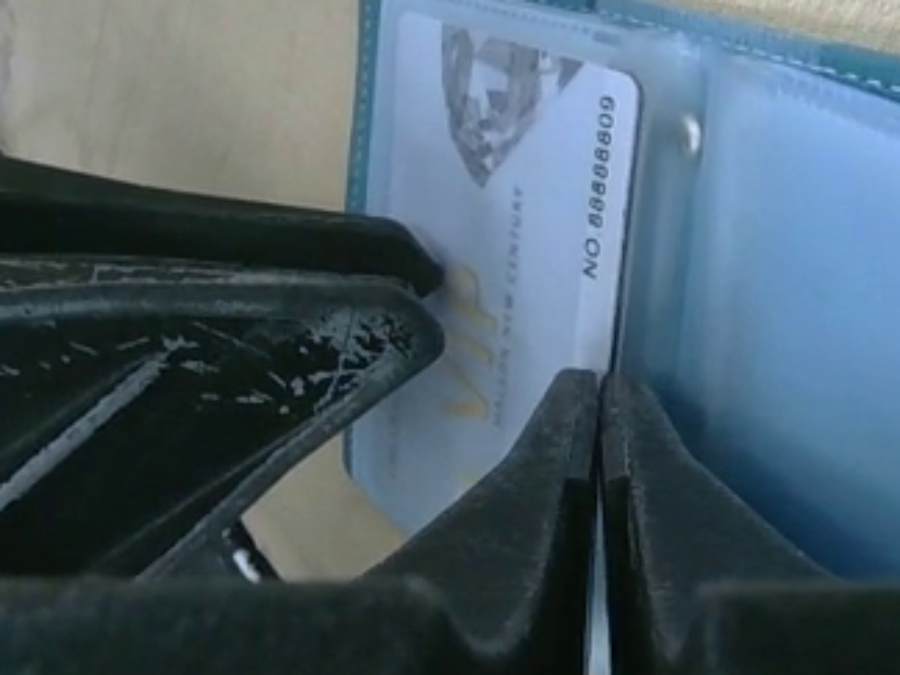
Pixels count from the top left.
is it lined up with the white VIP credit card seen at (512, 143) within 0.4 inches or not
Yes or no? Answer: No
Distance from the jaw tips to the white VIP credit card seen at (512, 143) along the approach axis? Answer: ~28 millimetres
